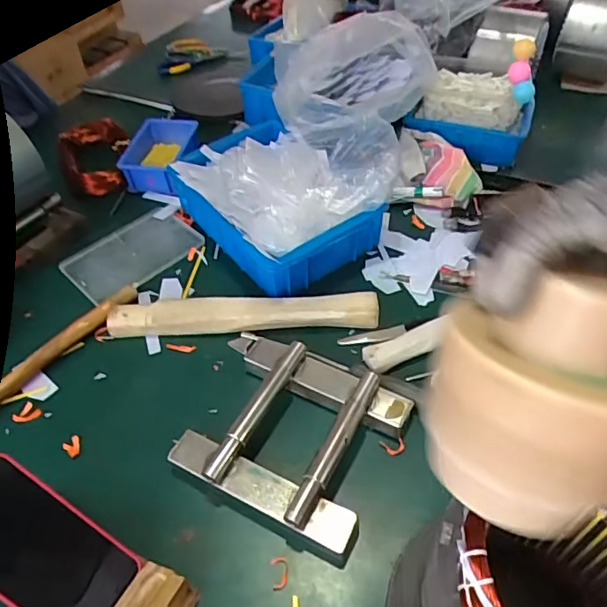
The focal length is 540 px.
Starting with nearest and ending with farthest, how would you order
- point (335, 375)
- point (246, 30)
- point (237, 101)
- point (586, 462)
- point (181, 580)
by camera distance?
point (586, 462), point (181, 580), point (335, 375), point (237, 101), point (246, 30)

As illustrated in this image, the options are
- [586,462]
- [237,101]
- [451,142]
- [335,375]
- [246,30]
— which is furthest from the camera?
[246,30]

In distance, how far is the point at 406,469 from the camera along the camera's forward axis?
544 millimetres

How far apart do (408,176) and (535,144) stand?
0.908ft

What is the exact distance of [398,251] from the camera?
752 mm

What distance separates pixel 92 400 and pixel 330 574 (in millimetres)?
326

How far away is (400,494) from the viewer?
0.524 m

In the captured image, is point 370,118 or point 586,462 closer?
point 586,462

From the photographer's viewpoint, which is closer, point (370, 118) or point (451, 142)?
point (370, 118)

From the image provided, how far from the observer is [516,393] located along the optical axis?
230mm

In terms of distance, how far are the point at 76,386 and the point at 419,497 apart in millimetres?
405

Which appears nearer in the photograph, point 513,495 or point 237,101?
point 513,495

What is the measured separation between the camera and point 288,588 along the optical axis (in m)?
0.476

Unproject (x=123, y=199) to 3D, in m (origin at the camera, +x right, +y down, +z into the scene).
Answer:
(-0.292, -0.168, 0.866)

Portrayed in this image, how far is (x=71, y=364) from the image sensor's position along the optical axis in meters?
0.650

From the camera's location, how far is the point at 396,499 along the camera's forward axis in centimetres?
52.1

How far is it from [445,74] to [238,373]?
0.585 metres

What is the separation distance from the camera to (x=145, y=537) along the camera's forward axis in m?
0.498

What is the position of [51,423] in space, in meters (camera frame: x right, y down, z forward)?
(-0.280, 0.133, 0.596)

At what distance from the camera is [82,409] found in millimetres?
606

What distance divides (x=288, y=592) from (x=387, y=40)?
2.382 feet

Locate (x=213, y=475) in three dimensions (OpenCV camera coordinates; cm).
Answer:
(-8.5, 16.3, 50.7)

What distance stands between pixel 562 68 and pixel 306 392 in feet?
2.716
